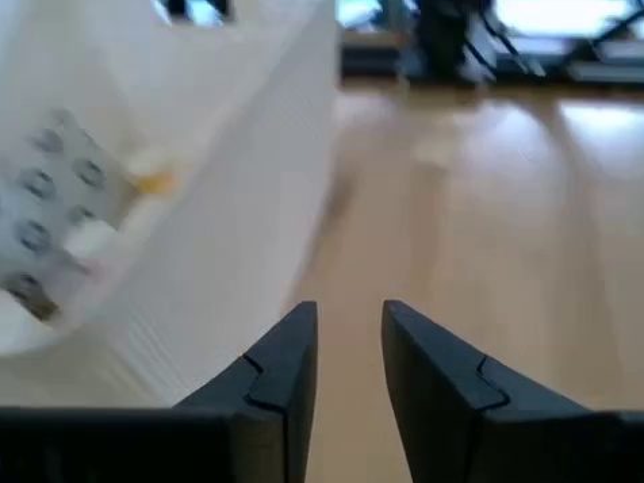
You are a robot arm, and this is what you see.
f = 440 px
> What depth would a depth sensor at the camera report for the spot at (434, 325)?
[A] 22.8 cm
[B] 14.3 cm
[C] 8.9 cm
[C]
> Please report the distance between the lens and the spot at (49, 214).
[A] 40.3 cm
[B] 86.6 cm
[A]
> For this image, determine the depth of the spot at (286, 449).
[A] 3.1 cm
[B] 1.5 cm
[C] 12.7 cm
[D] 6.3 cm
[D]
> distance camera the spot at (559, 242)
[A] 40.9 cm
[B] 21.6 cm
[A]
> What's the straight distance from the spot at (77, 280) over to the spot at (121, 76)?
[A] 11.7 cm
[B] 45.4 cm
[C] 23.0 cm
[C]
